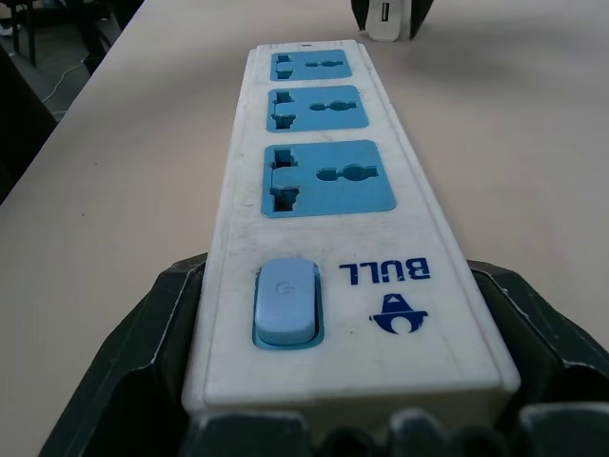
1. The point at 64,141 from the point at 225,288, distance? Give it in inches. A rough figure will do. Return JSON.
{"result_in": 7}
2. Quick one: depth of the point at 64,141? Give it in inches. A rough figure will do. Return JSON.
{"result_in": 8}
3. Any idea how far the point at 453,368 is from the point at 275,328? Give it in inches. A rough figure will do. Return JSON.
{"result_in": 1}
